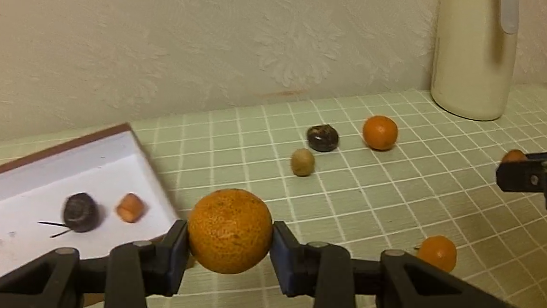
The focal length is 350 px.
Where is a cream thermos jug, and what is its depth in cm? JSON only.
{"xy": [478, 12], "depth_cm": 36.1}
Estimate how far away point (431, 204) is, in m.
0.312
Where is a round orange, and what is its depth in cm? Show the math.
Pixel: (381, 130)
Opposite edges: (380, 115), (380, 150)
Size in the image = 150 - 115 = 35 px
Real size ≈ 4.1 cm
Distance = focal length × real size / size in the image = 350 × 4.1 / 35 = 41.0 cm
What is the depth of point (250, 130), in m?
0.468
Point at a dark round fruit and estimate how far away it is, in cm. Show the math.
Pixel: (323, 137)
Opposite edges: (306, 138), (338, 138)
Size in the image = 338 - 306 = 32 px
Real size ≈ 3.8 cm
Distance = focal length × real size / size in the image = 350 × 3.8 / 32 = 41.6 cm
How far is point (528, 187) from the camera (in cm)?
15.7
